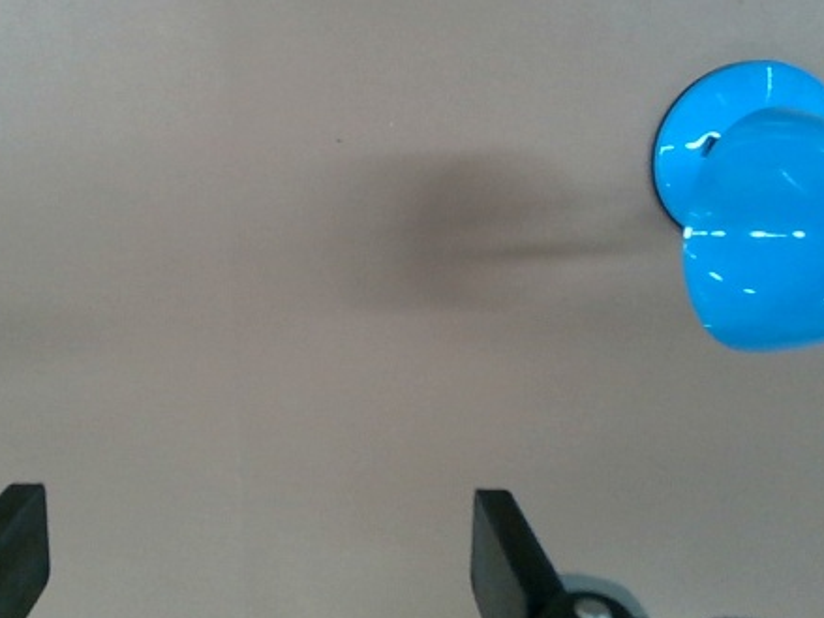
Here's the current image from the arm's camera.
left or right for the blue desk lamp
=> I'd say right.
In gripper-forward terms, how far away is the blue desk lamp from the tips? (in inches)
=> Looks like 6.5 in.
